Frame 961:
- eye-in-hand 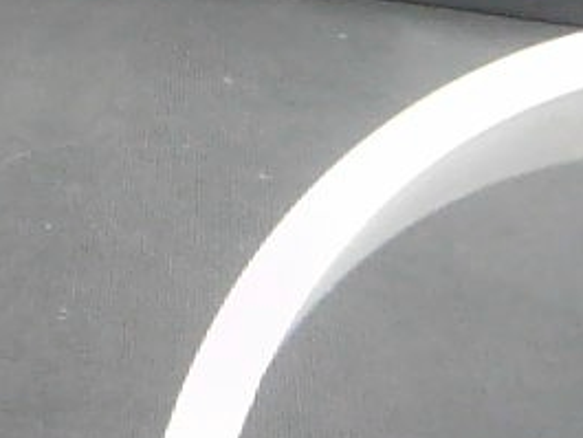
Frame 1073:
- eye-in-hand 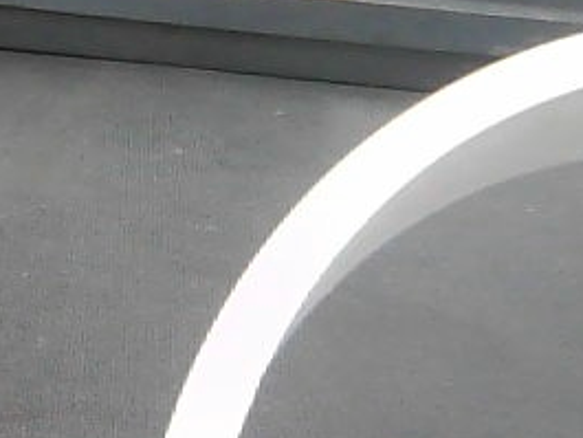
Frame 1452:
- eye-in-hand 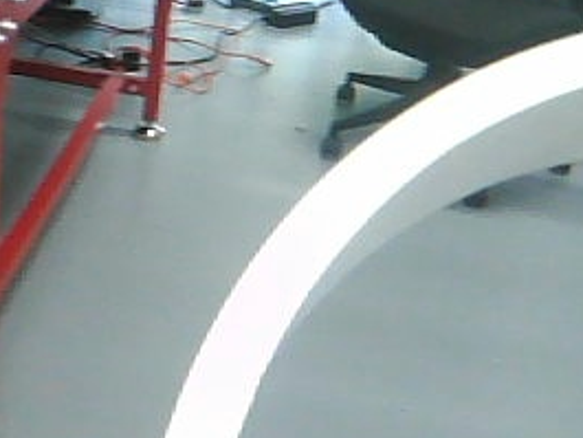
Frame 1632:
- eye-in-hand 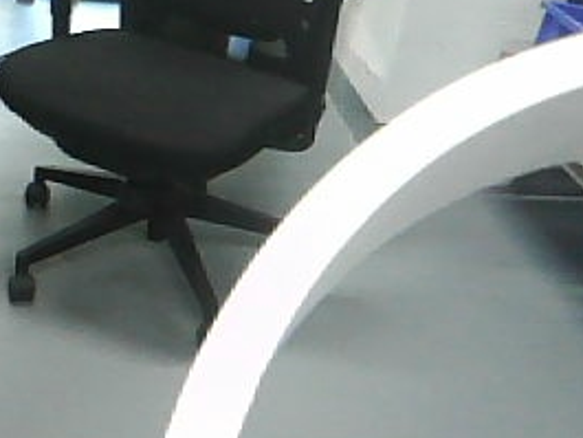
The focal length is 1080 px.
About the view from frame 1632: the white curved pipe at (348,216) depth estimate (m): 0.106
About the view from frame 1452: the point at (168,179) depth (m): 2.512
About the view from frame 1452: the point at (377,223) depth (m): 0.124
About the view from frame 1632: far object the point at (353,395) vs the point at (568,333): point at (568,333)
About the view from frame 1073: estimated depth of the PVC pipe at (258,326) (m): 0.124
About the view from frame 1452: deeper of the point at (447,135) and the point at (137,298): point at (137,298)
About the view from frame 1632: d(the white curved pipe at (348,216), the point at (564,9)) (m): 2.378
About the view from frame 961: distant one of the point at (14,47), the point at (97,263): point at (14,47)
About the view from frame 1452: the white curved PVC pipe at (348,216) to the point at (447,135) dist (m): 0.016
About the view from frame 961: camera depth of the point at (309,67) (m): 0.789
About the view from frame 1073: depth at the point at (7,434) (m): 0.528
